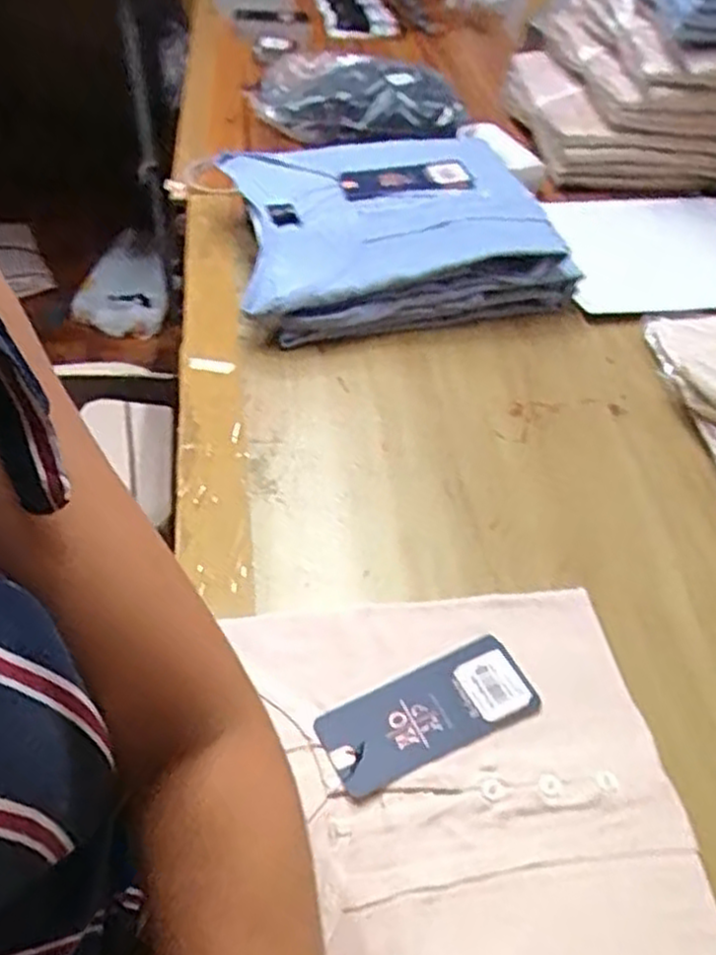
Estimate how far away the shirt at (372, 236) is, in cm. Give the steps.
Opposite edges: (241, 305), (567, 247)
Actual span ~ 30.3 cm
Apparent span = sqrt((567 - 241)**2 + (305 - 247)**2) = 331 px
Focal length ~ 760 px
Distance from the camera = focal length * actual span / apparent span = 760 * 30.3 / 331 = 69.6 cm
